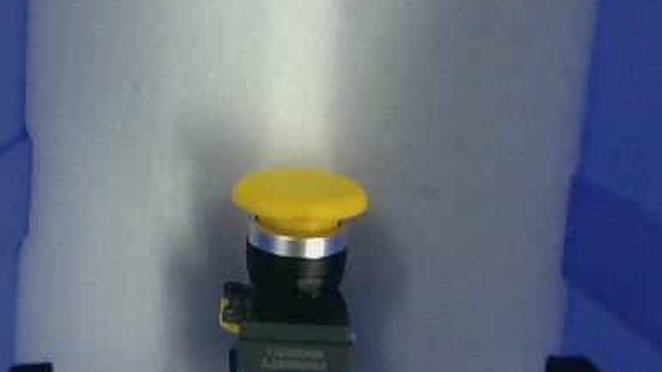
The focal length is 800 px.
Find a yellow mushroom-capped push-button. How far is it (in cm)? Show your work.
Pixel: (292, 202)
Edge pixels: (235, 203), (366, 203)
Size in pixels = 366 - 235 = 131 px
Real size ≈ 3.8 cm
Distance = focal length * real size / size in pixels = 800 * 3.8 / 131 = 23.2 cm
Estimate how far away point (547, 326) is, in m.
0.257
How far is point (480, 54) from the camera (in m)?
0.248
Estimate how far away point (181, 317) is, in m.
0.259
